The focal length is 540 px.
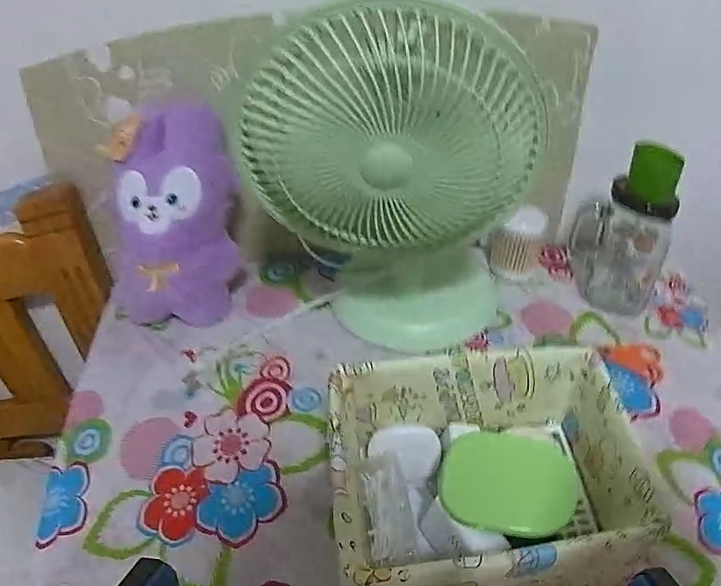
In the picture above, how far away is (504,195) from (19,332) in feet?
2.05

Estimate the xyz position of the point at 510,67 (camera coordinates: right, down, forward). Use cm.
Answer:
(9.0, -14.7, 31.2)

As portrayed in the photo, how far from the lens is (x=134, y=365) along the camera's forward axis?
0.51 metres

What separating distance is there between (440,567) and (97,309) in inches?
20.66

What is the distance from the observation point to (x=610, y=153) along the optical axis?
58.6 cm

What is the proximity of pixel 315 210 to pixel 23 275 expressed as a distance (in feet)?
1.36

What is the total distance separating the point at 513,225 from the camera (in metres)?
0.56

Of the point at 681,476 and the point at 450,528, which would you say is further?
the point at 681,476

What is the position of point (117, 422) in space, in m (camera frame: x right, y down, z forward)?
(-0.229, 0.110, 0.455)

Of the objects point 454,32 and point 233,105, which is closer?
point 454,32

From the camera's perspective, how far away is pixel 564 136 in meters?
0.57

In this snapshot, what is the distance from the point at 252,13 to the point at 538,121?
11.80 inches

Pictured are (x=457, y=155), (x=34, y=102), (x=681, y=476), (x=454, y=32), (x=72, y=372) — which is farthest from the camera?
(x=72, y=372)

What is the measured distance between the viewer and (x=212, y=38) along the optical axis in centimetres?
47.8

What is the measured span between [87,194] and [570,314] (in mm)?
554

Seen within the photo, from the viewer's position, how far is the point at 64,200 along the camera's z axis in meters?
0.52

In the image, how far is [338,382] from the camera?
353 mm

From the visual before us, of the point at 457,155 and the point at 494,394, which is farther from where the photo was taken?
the point at 494,394

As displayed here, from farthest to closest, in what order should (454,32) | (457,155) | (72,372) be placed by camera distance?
(72,372), (457,155), (454,32)

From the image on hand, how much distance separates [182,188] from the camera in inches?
19.48

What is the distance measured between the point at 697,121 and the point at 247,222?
558 millimetres

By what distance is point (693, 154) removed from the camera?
0.58 m

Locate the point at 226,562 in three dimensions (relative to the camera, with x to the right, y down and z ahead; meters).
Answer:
(-0.101, 0.192, 0.348)
